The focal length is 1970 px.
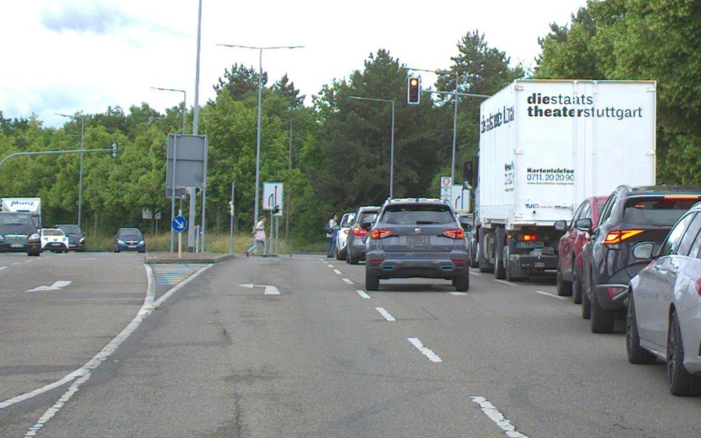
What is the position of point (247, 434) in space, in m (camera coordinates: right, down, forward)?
(-0.63, 1.32, 12.16)

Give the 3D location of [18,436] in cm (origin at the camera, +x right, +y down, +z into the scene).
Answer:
(-201, 131, 1197)

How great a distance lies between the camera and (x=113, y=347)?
60.7ft

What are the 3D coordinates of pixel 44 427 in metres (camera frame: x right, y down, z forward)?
(-1.93, 1.31, 12.46)

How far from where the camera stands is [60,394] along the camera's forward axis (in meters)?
14.4

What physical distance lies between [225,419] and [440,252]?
1864cm

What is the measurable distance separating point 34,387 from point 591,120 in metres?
21.7

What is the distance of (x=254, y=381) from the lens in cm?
1542

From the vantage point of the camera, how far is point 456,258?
3150 centimetres

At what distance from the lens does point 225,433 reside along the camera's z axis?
12.2m

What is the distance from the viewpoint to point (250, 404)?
13.8 meters

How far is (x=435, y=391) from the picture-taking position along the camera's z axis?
14.9 m

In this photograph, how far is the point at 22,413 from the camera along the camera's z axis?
1323 centimetres

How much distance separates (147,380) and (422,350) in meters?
4.13

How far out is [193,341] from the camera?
63.9 ft

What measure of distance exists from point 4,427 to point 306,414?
2045 millimetres
